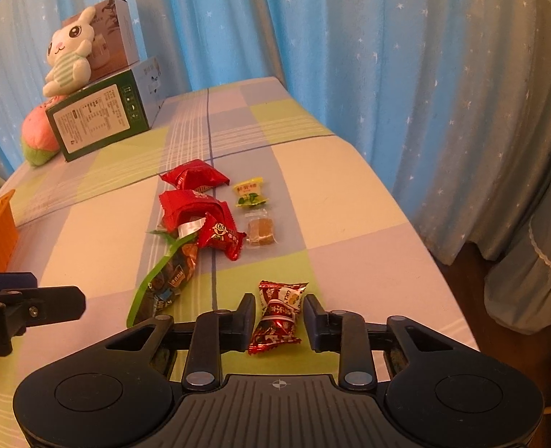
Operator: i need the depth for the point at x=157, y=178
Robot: approximately 0.321 meters
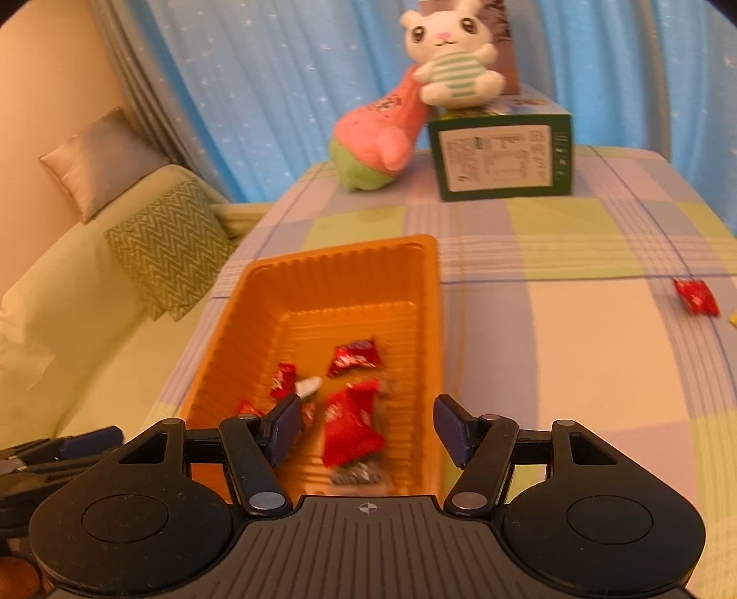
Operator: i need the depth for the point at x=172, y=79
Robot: approximately 0.938 meters
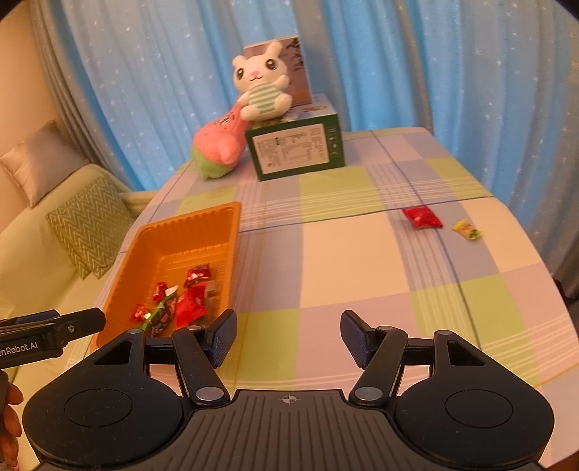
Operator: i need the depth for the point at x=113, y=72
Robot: approximately 0.866 meters
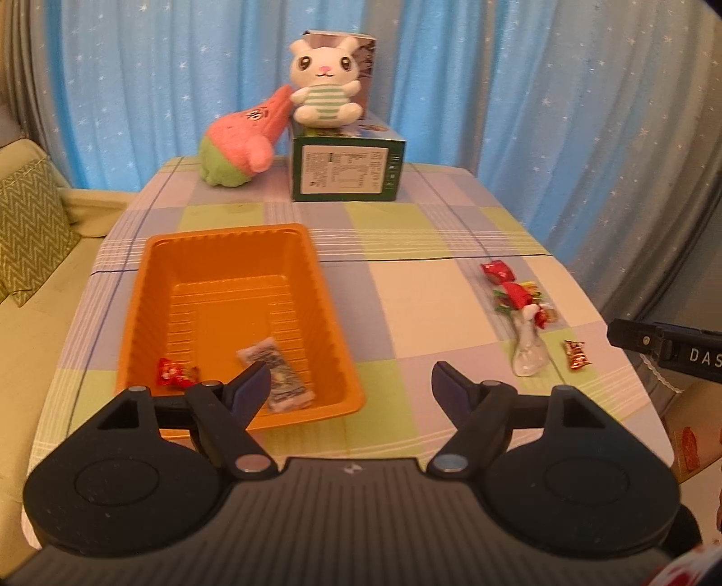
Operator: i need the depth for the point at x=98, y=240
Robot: approximately 0.963 meters
